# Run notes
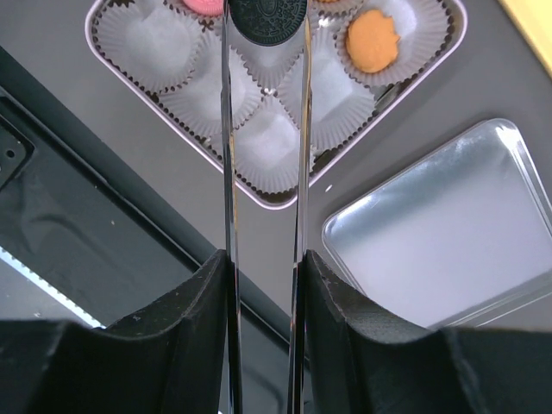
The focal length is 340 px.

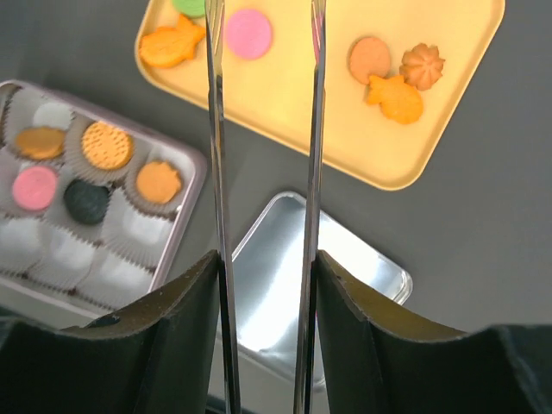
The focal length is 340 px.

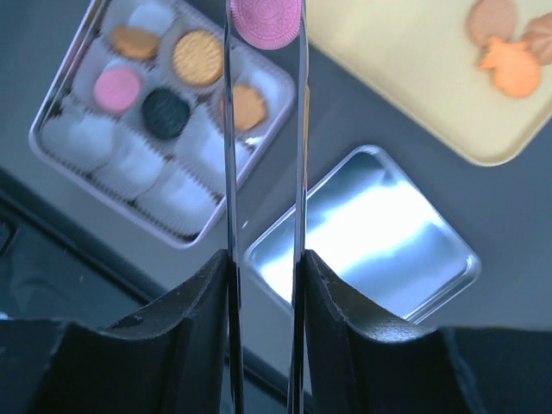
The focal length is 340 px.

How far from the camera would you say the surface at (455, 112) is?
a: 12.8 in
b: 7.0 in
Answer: a
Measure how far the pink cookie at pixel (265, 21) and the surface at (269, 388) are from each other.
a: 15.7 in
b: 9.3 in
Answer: a
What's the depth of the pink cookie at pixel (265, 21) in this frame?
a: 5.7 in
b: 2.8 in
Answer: a
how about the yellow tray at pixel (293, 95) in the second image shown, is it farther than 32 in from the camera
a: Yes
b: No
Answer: b
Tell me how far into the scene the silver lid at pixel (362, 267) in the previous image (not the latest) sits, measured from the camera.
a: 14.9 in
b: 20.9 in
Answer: a
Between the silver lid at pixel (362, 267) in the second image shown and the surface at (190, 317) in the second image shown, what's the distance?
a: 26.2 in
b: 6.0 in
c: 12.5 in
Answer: c
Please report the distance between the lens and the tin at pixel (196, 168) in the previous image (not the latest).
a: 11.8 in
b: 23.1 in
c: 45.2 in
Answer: a
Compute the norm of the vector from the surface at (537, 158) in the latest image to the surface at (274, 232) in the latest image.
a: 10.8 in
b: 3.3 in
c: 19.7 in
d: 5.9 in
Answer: a
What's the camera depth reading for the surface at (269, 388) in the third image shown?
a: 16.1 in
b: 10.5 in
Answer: a
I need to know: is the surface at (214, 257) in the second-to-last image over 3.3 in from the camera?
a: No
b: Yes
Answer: b
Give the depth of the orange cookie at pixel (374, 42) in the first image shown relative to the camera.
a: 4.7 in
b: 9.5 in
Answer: b
